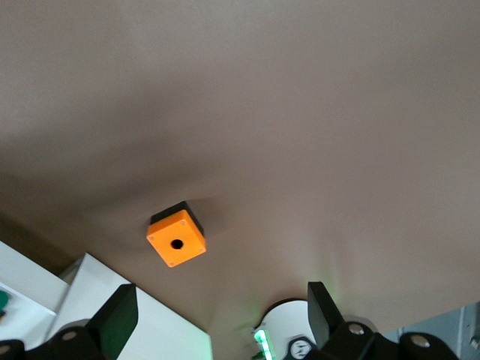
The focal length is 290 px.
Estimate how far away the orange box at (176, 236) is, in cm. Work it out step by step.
Physical size ≈ 9.5 cm
Opposite edges: (164, 211), (187, 259)
Size in the image = √((187 − 164)² + (259 − 211)²) = 53 px
Depth = focal length × physical size ÷ size in the image = 290 × 9.5 ÷ 53 = 52.0 cm
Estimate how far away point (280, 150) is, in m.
0.512
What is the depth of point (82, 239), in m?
0.527
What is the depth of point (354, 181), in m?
0.565
